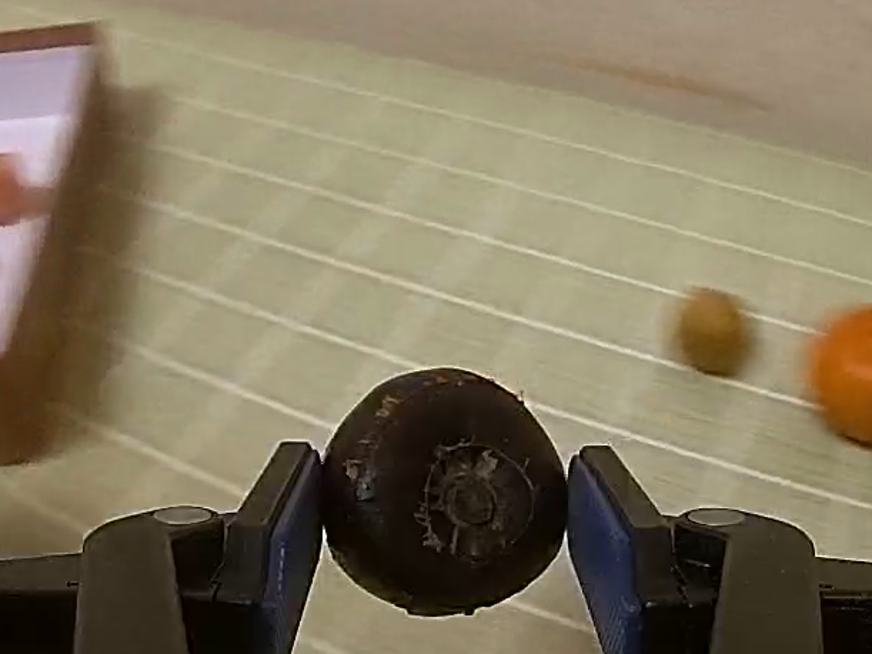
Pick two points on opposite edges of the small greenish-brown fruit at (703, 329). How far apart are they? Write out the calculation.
True size ≈ 2.8 cm
Opposite edges: (670, 319), (754, 344)
Size in pixels = √((754 - 670)² + (344 - 319)²) = 88 px
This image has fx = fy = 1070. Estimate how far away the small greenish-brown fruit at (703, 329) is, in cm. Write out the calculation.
Distance = focal length × true size / size in pixels = 1070 × 2.8 / 88 = 34.0 cm
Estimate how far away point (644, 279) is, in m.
0.38
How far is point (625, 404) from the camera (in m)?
0.33
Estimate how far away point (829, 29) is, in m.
0.43
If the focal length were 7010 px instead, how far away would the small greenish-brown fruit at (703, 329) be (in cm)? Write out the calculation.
Distance = focal length × true size / size in pixels = 7010 × 2.8 / 88 = 223.0 cm
